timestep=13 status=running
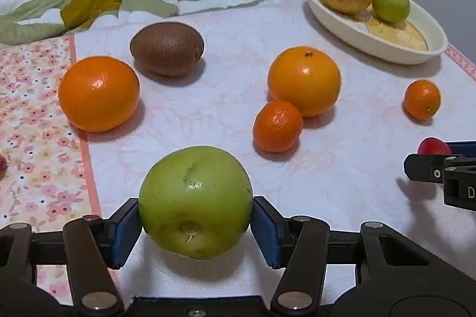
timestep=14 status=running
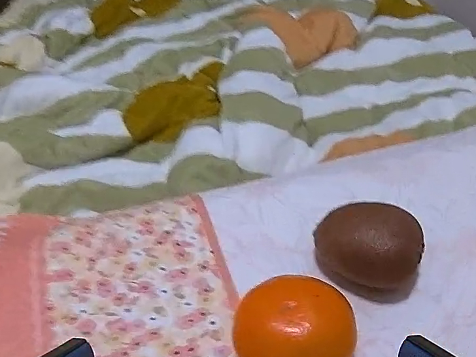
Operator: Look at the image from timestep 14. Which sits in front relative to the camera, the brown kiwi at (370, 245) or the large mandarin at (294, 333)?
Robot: That would be the large mandarin.
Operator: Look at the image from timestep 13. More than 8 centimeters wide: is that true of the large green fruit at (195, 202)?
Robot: no
